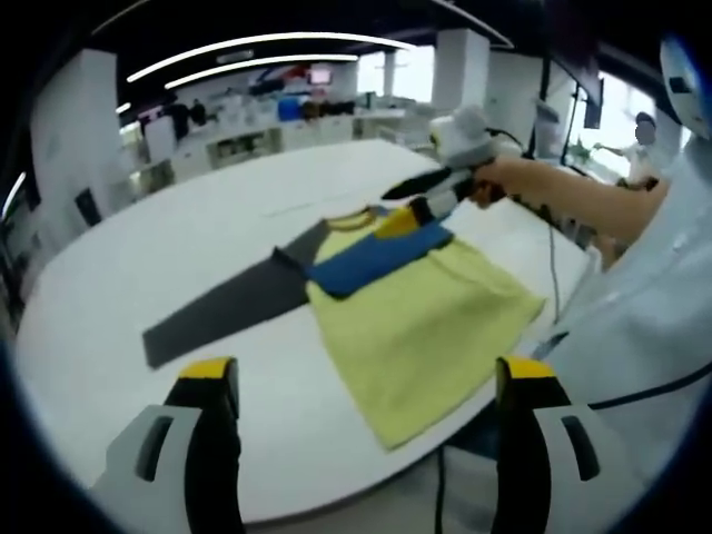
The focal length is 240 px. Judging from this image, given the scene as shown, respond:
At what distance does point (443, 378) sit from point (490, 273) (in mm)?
237

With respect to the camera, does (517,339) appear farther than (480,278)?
No

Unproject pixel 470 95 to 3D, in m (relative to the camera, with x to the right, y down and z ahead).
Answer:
(1.826, -2.876, 3.066)

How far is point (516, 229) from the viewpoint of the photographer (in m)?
0.540

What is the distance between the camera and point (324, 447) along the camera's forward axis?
0.636ft

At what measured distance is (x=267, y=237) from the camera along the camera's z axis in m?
0.480

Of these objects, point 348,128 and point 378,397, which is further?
point 348,128

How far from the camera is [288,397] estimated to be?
237 millimetres

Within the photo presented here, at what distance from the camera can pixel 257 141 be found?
3750 mm

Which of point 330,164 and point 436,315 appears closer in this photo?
point 436,315

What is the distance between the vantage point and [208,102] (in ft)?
12.040

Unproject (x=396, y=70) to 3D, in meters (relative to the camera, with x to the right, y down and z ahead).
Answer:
(0.767, -4.609, 4.336)

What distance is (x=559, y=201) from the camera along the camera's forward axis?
21.7cm

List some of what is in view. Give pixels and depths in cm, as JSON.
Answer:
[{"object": "blue sleeve", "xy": [373, 253], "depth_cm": 44.2}, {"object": "yellow T-shirt", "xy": [428, 323], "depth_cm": 32.5}, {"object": "dark grey template", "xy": [217, 314], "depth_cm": 32.1}]

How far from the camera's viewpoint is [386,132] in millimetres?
2136

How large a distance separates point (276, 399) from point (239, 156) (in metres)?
4.417

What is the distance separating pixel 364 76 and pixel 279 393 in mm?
6193

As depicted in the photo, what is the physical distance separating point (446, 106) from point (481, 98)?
699 mm
